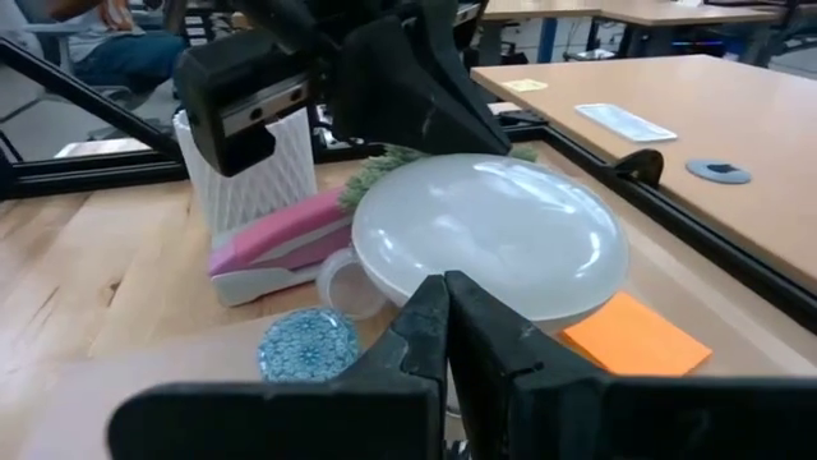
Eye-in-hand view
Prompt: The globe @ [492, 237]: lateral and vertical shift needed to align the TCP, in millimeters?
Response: 17 millimetres right, 4 millimetres up

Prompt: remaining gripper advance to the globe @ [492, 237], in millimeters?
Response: ~31 millimetres

